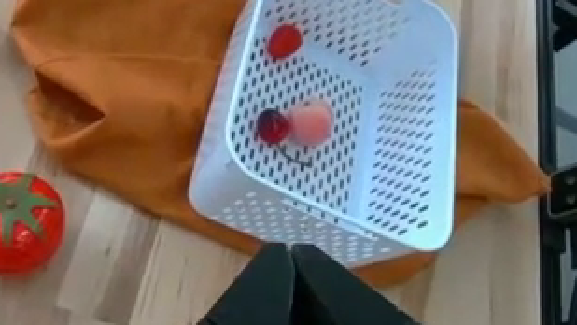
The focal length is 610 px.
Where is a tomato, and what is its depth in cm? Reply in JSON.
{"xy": [10, 213], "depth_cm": 30.6}
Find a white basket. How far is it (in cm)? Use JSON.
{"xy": [363, 204], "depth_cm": 43.9}
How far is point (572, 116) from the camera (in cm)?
202.7
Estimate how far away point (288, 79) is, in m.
0.462
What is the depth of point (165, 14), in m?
0.426
